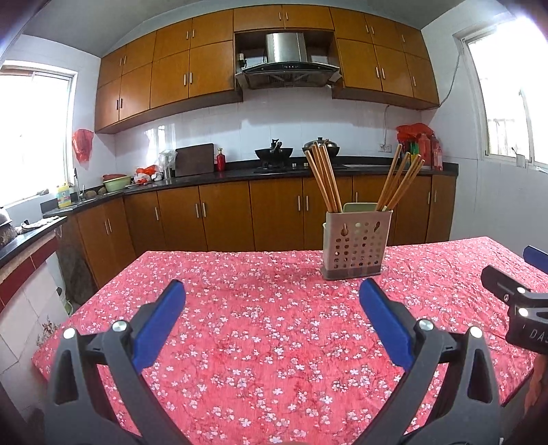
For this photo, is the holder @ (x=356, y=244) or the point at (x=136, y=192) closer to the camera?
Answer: The holder @ (x=356, y=244)
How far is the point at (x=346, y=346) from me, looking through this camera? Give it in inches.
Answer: 9 in
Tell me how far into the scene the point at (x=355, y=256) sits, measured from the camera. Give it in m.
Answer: 0.39 m
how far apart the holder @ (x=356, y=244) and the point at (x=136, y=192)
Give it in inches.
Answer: 68 in
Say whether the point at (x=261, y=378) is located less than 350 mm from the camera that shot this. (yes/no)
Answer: Yes
